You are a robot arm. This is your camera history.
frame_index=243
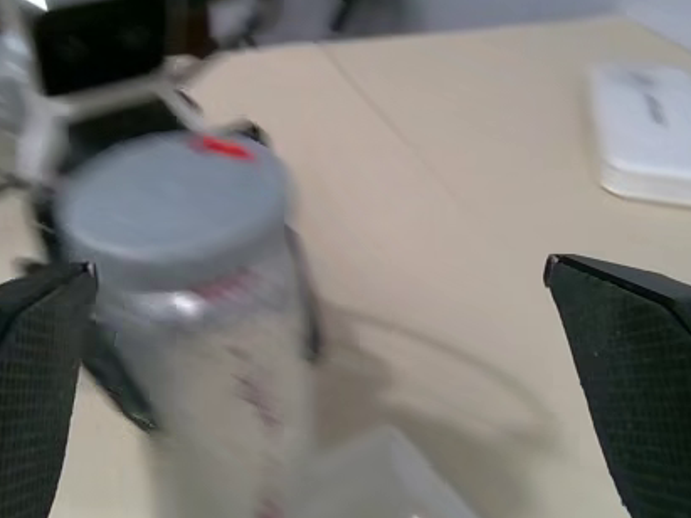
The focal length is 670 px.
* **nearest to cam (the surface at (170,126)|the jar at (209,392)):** the jar at (209,392)
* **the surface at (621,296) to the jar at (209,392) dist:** 9.3 centimetres
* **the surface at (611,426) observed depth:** 9.1 centimetres
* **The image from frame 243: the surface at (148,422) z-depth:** 15.9 centimetres
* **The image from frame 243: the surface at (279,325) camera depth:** 15.1 centimetres
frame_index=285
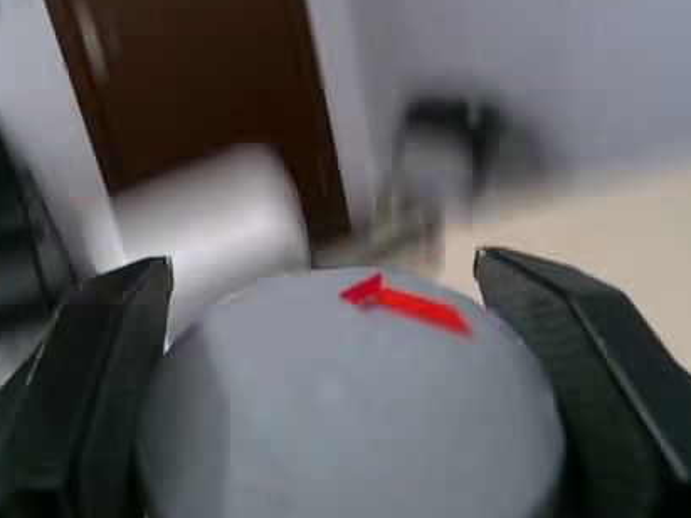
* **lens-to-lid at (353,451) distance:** 6.8 centimetres
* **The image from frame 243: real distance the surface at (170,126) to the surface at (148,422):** 9.8 centimetres
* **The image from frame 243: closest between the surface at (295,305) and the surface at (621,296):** the surface at (621,296)
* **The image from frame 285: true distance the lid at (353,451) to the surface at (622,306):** 3.4 centimetres
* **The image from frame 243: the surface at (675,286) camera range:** 8.5 centimetres
